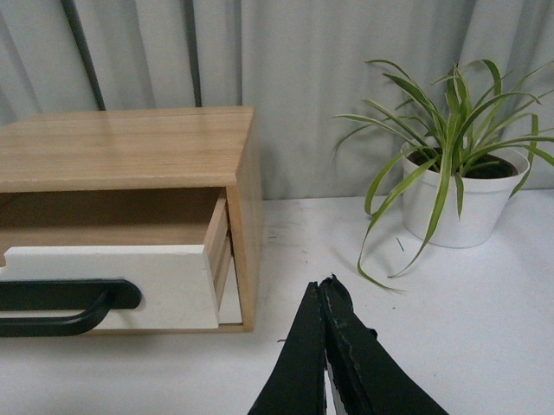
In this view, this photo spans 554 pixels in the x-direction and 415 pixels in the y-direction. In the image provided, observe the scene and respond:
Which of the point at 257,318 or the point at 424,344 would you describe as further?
the point at 257,318

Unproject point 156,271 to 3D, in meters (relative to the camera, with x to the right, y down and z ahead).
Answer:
(-0.086, 0.042, 0.243)

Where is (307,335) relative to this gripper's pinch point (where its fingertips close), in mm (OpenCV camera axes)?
(-1, 5, -24)

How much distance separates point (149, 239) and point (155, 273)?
137 millimetres

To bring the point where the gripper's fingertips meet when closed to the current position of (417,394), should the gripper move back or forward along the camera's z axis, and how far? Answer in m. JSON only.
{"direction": "back", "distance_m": 0.040}

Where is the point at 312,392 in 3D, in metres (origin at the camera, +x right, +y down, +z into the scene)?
(0.006, 0.033, 0.061)

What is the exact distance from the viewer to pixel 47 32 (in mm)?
511

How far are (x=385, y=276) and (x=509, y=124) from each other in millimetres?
333

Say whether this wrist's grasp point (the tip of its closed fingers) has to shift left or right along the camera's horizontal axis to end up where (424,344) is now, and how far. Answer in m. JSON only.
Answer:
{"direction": "right", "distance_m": 0.164}

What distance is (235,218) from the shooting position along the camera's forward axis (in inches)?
13.04

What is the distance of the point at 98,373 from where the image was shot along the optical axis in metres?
0.385

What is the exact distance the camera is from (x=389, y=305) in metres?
0.453

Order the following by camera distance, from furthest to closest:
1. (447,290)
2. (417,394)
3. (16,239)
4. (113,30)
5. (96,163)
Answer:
1. (113,30)
2. (447,290)
3. (16,239)
4. (96,163)
5. (417,394)

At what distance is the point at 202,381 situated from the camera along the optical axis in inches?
14.51

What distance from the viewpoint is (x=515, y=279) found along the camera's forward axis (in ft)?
1.590

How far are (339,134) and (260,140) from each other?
0.472 ft

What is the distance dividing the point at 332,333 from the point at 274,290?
417 mm

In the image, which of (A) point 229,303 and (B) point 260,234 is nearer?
(A) point 229,303

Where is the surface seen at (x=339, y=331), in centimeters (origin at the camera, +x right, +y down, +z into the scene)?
(1.4, 2.7, 7.7)

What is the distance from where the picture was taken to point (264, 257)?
1.826 ft

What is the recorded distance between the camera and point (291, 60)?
0.550m

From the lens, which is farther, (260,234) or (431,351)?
(260,234)

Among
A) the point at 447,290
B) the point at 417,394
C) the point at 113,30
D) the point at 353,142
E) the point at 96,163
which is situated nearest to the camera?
the point at 417,394

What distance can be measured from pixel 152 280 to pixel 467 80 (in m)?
0.563

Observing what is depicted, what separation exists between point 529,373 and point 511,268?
0.611 feet

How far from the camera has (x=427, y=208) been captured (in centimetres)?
53.1

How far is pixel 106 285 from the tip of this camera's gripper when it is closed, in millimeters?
199
